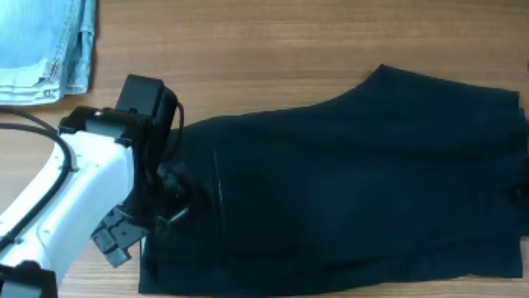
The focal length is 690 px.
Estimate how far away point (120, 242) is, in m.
0.775
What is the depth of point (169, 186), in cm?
79.8
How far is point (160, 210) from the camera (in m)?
0.767
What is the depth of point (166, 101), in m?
0.728
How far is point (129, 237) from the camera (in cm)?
77.6
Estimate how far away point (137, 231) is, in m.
0.779
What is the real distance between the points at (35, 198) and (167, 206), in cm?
27.6
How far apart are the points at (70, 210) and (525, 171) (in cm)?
53.4
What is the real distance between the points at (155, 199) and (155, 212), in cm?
2.3
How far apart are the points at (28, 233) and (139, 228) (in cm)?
29.5
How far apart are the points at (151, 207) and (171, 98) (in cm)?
11.8
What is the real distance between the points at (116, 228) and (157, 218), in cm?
5.0
